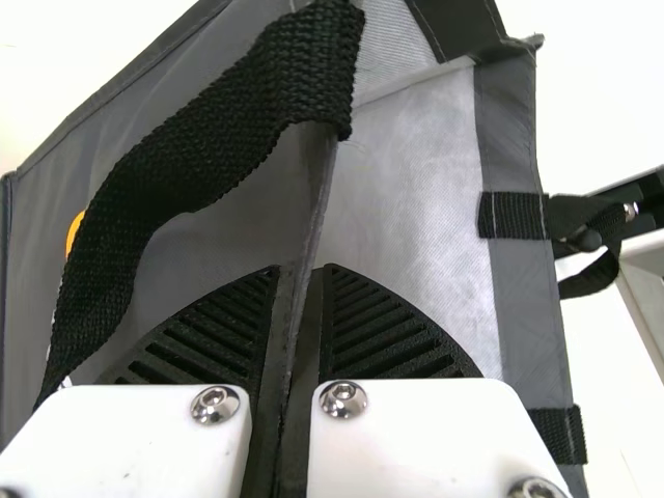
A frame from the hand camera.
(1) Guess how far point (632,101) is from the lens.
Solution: 15.5 inches from the camera.
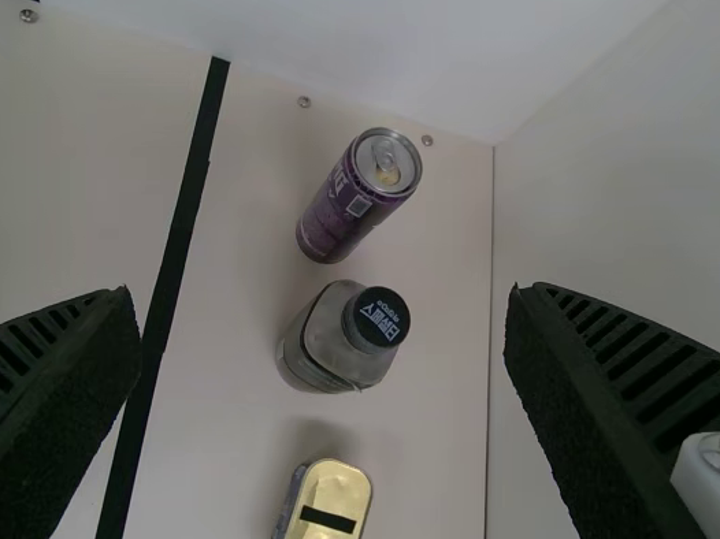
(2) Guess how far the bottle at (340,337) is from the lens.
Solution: 13.3 inches from the camera.
